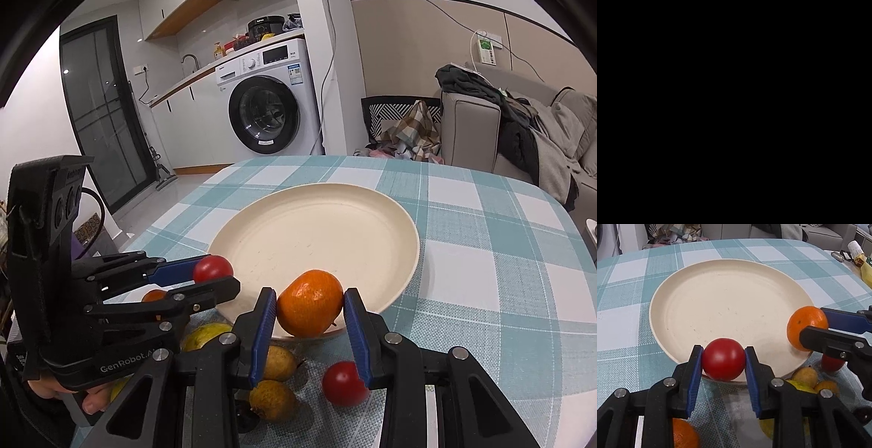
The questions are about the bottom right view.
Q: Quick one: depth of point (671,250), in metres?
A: 0.309 metres
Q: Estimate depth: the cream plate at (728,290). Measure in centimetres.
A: 22.8 centimetres
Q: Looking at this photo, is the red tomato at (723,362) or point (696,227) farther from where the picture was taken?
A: point (696,227)
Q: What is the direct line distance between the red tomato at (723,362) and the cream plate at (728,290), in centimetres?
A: 14.7 centimetres
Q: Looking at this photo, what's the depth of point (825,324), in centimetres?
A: 12.9 centimetres
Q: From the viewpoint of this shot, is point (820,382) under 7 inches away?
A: yes
